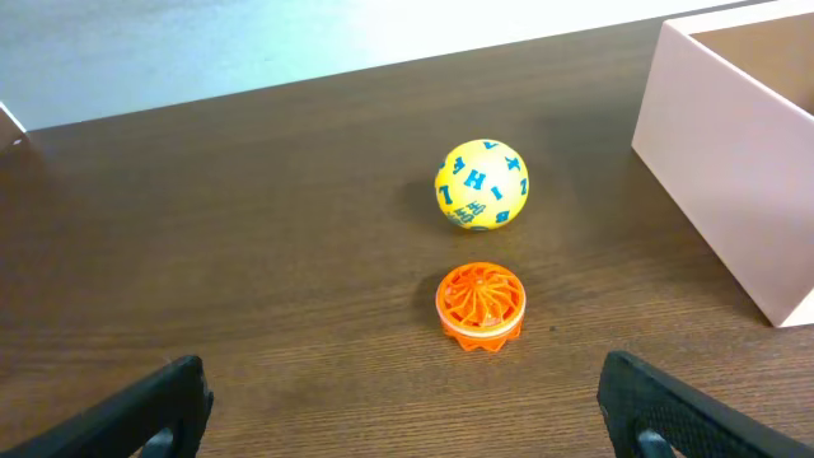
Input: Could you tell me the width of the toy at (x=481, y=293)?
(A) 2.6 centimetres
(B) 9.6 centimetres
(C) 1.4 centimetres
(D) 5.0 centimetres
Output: D
